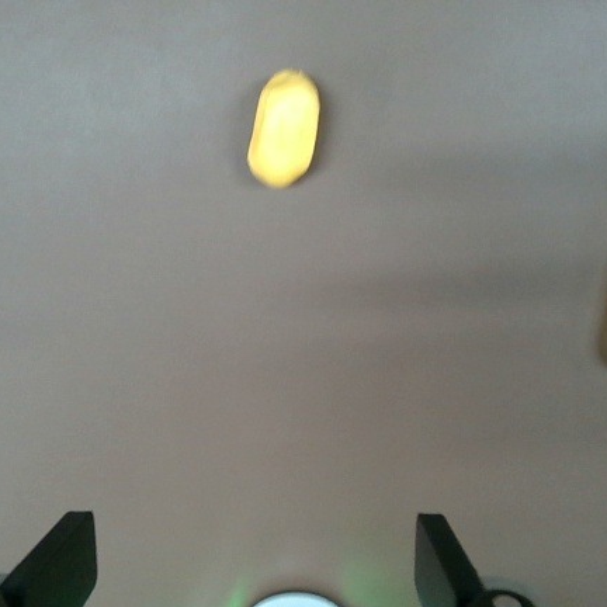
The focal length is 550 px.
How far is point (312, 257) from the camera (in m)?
0.53
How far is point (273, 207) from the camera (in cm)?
51.5
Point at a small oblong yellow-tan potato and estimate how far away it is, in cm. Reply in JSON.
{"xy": [284, 132], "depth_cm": 45.0}
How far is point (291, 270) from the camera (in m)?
0.54
